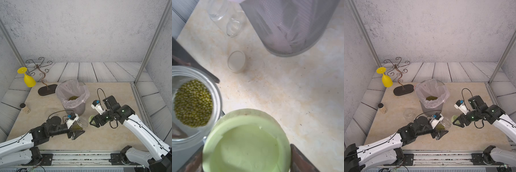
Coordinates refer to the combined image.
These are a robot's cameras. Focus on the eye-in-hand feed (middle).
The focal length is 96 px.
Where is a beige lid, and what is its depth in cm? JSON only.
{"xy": [236, 61], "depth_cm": 35.0}
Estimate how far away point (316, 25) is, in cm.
19.4
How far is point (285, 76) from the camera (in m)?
0.291
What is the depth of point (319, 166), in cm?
23.1
